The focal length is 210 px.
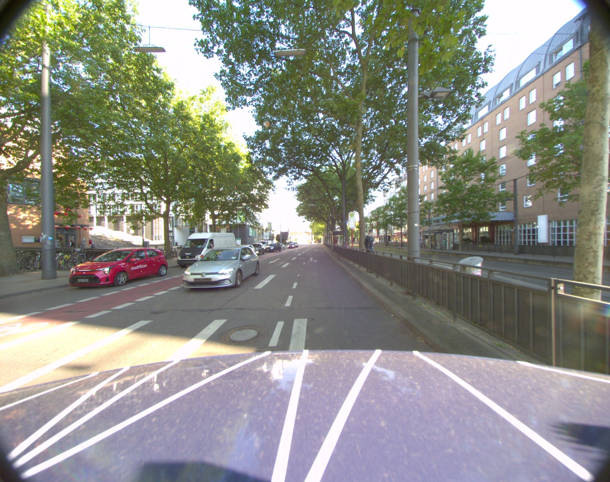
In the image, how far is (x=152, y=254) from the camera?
10592mm

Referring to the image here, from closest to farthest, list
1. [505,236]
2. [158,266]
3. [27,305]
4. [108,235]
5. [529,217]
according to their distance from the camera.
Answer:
[27,305]
[158,266]
[529,217]
[505,236]
[108,235]

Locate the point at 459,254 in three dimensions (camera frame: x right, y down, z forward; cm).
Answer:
(1447, 103, 2019)

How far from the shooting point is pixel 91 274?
7794 millimetres

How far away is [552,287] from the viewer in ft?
25.0

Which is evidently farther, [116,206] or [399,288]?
[116,206]

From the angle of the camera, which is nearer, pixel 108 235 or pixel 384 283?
pixel 384 283

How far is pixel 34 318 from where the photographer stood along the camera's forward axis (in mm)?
5259

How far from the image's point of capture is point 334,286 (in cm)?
782

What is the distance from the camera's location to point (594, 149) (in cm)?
211

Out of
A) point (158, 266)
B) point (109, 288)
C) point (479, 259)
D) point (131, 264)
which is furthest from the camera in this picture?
point (479, 259)

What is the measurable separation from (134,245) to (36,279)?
1896 inches

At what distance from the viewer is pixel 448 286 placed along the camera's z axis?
3594 millimetres

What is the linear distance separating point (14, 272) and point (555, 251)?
32292mm

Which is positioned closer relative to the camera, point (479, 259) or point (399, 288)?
point (399, 288)

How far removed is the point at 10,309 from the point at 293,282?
27.2 ft

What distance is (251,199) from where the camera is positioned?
27.5 m

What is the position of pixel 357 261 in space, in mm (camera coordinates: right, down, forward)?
(2635, 952, 11064)

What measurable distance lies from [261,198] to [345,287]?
25.2 metres

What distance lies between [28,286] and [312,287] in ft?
37.3

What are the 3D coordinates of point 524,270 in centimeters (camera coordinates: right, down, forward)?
(1198, 146, 1176)

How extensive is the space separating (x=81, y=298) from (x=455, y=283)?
10621mm

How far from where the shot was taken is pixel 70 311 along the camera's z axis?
18.9 feet
